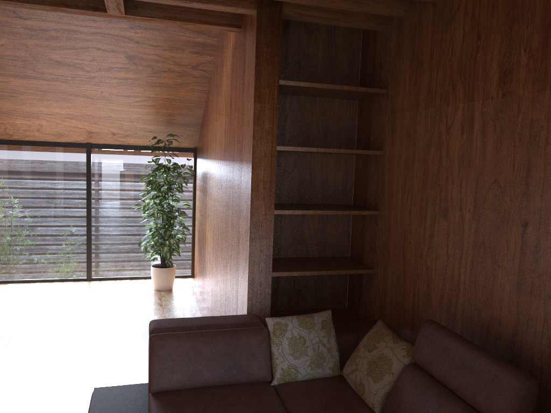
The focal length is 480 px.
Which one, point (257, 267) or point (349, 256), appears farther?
point (349, 256)

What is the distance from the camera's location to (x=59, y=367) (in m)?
3.23

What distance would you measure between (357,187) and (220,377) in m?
1.61

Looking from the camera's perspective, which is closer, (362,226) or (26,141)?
(362,226)

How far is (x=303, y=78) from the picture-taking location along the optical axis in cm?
322

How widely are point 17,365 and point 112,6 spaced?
95.3 inches

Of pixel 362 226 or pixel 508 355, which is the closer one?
pixel 508 355

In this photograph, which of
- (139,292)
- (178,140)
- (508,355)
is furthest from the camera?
(178,140)

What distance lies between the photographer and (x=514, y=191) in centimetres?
193

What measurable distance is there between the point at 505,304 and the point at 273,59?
175 cm

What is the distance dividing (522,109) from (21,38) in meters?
3.75

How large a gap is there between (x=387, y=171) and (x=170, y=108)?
2753mm

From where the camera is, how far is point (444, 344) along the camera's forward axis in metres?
2.01

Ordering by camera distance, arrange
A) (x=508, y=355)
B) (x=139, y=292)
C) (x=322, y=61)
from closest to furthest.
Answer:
1. (x=508, y=355)
2. (x=322, y=61)
3. (x=139, y=292)

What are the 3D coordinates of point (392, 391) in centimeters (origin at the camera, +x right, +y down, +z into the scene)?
(50, 83, 217)

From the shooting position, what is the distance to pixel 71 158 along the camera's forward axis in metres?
5.26

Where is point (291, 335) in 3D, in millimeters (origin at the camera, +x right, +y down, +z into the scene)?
(43, 674, 2551)

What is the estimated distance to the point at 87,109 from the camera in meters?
4.74

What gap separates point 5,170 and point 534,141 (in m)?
5.10

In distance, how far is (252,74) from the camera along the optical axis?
278 centimetres

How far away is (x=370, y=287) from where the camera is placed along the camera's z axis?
10.3 ft

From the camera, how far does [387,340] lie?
2361mm

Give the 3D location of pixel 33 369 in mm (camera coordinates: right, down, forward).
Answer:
(-1675, 1071, 3194)
